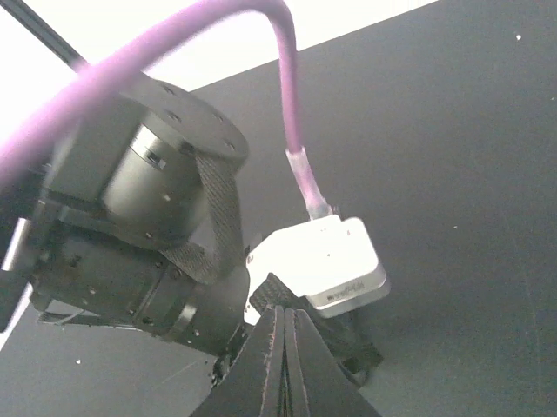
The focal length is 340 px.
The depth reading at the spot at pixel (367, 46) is 20.9 inches.
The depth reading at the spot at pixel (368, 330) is 11.8 inches.
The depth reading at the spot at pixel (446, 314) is 10.8 inches.
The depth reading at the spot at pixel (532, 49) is 14.6 inches.
